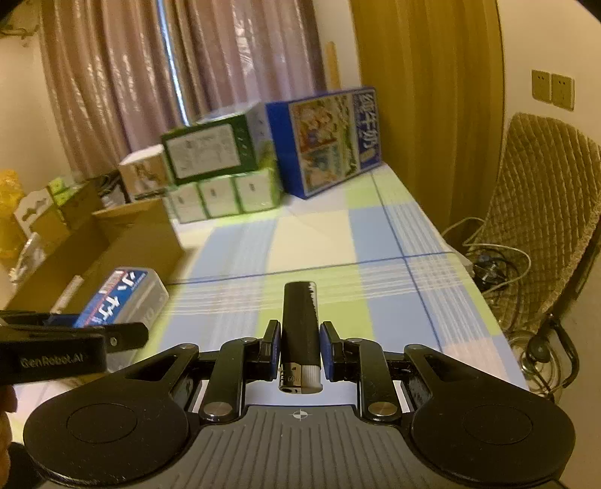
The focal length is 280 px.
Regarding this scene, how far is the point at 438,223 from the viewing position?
36.40 inches

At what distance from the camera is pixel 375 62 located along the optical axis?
613mm

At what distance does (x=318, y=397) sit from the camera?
0.270 metres

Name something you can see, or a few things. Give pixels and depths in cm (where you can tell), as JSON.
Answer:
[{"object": "chair", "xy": [545, 196]}, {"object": "black lighter", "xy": [301, 324], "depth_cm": 14.5}, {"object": "tablecloth", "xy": [376, 233], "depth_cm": 49.6}, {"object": "floss pick box", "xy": [120, 301], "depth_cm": 17.5}, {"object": "cardboard box", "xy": [143, 241], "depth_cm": 41.2}]

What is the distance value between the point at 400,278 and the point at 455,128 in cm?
64.4

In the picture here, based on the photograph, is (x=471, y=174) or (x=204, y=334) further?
(x=471, y=174)

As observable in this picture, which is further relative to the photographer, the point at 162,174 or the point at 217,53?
the point at 217,53

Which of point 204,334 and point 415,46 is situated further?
point 415,46

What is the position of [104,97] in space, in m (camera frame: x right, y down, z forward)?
(-1.213, -1.012, 1.212)

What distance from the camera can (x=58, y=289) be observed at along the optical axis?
1.299ft

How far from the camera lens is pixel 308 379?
12.0 centimetres

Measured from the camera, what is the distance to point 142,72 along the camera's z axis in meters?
1.191

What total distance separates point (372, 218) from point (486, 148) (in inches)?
24.30

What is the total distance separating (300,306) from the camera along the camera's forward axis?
0.518 ft

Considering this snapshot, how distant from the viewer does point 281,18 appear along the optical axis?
110.3 cm

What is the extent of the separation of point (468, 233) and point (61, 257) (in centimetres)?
123.7

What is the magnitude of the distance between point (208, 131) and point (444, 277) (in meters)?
0.519

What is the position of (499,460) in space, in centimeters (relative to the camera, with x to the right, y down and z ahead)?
(3.8, 3.8, 3.3)
